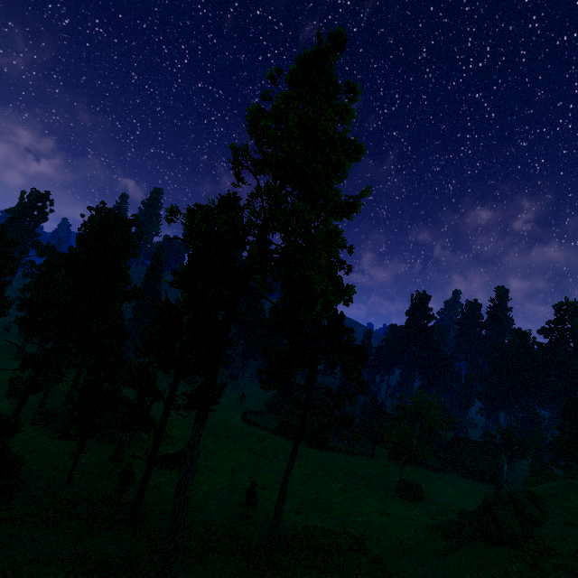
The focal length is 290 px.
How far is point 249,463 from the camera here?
46.6 metres

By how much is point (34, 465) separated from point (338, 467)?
4490cm

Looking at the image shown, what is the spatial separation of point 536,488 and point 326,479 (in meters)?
28.2

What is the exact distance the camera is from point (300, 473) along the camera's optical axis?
48156mm

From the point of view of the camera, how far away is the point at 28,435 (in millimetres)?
38406

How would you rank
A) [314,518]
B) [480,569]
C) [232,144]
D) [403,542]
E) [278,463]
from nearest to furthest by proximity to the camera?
[232,144], [480,569], [403,542], [314,518], [278,463]

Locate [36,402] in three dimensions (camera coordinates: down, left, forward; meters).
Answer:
(19.19, 42.74, 48.94)

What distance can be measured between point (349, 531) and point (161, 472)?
79.9 ft

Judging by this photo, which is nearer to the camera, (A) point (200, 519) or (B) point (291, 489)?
(A) point (200, 519)

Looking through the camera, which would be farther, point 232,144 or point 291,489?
point 291,489

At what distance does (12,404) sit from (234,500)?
39.5m

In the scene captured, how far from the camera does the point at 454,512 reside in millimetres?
38688

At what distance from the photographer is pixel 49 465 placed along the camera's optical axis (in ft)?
107

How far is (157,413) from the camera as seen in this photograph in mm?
59375

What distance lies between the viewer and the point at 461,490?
58.9 metres

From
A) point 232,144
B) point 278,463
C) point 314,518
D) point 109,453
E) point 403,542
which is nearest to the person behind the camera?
point 232,144

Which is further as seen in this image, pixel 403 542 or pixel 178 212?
pixel 403 542

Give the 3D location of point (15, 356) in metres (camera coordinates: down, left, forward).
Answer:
(15.15, 61.50, 65.06)

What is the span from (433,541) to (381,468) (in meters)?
33.5

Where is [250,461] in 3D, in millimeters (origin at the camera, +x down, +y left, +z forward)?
(28408, 6338, 47719)

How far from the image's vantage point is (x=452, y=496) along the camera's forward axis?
5191 cm

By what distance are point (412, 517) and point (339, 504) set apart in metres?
8.90

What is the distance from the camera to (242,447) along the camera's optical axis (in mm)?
51844
